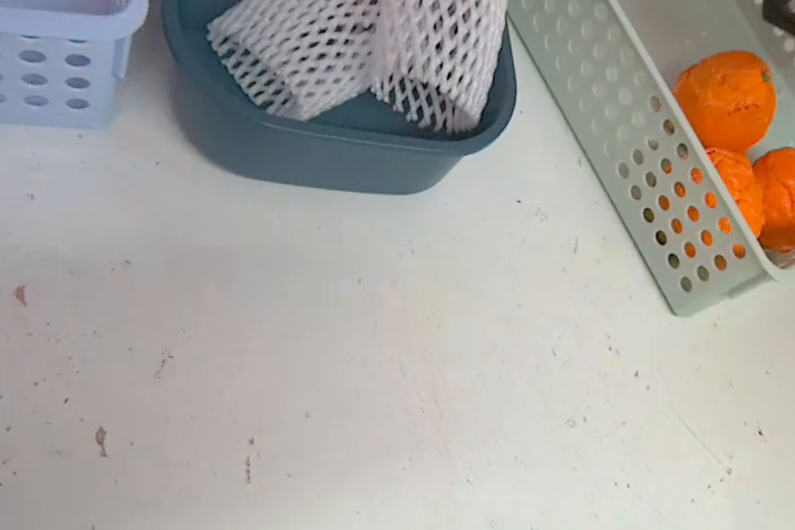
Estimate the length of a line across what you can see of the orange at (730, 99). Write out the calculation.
Real span: about 6.1 cm
Opposite edges: (709, 57), (753, 145)
Span in pixels = sqrt((753 - 709)^2 + (145 - 57)^2) = 98 px
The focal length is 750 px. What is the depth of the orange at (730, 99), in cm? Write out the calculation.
Distance = focal length * real span / span in pixels = 750 * 6.1 / 98 = 46.7 cm
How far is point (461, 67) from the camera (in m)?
0.36
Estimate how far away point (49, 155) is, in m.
0.32
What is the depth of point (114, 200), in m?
0.33
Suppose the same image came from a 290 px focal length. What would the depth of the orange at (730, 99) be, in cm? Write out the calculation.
Distance = focal length * real span / span in pixels = 290 * 6.1 / 98 = 18.1 cm
